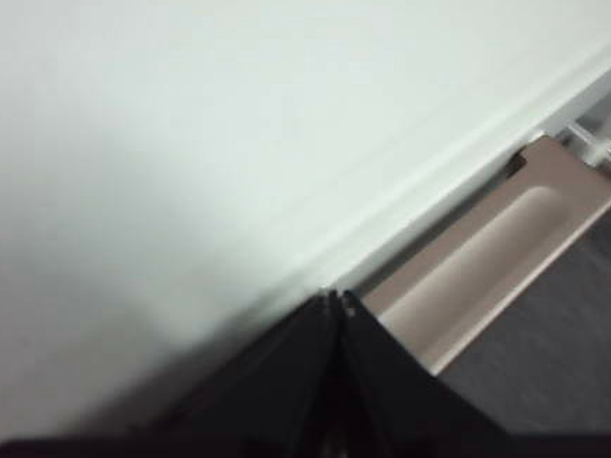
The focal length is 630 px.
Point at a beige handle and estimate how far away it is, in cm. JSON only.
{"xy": [495, 264], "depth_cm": 15.2}
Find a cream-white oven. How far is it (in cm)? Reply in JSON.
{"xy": [229, 60], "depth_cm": 16.8}
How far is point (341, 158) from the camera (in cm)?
15.2
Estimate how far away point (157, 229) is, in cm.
13.7
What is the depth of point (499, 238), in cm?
15.7
